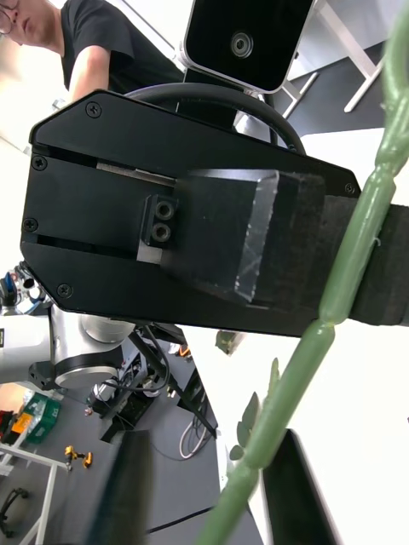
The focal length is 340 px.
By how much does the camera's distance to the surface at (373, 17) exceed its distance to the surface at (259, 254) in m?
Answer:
approximately 2.3 m
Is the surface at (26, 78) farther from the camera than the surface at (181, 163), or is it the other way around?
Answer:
the surface at (26, 78)
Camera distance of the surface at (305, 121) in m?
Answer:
approximately 3.0 m
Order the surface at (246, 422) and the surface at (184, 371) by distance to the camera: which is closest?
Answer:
the surface at (246, 422)
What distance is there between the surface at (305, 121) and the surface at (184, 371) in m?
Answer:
approximately 2.4 m
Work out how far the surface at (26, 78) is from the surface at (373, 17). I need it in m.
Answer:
approximately 3.6 m
